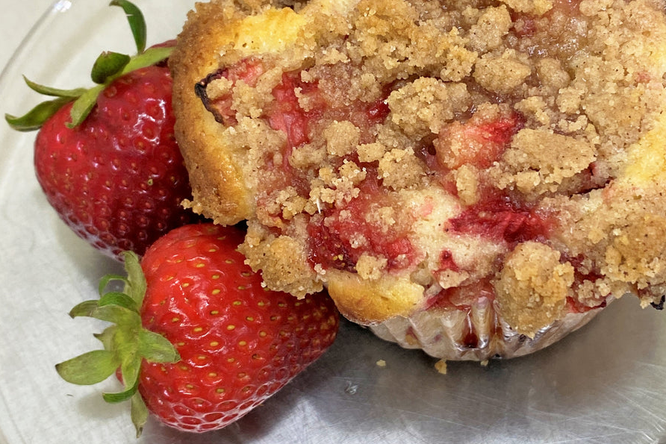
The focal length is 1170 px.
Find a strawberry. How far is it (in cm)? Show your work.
Pixel: (199, 331)
Edges: (58, 363), (337, 321)
Apparent size = sqrt((337 - 58)^2 + (363 - 321)^2) = 282 px
Actual size ≈ 4.9 cm
Distance from the camera = focal length * actual size / apparent size = 1170 * 4.9 / 282 = 20.3 cm
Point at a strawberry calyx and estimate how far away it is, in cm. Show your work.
Pixel: (119, 339)
Edges: (124, 253), (136, 433)
Apparent size = sqrt((136 - 124)^2 + (433 - 253)^2) = 180 px
Actual size ≈ 3.1 cm
Distance from the camera = focal length * actual size / apparent size = 1170 * 3.1 / 180 = 20.1 cm
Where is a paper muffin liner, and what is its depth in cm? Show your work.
Pixel: (472, 333)
Edges: (372, 331), (602, 308)
Apparent size = sqrt((602 - 372)^2 + (331 - 308)^2) = 231 px
Actual size ≈ 4.2 cm
Distance from the camera = focal length * actual size / apparent size = 1170 * 4.2 / 231 = 21.3 cm
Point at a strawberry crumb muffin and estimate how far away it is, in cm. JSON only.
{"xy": [475, 97], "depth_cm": 18.8}
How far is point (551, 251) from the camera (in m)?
0.178
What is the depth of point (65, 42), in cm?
25.3
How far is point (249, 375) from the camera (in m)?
0.208
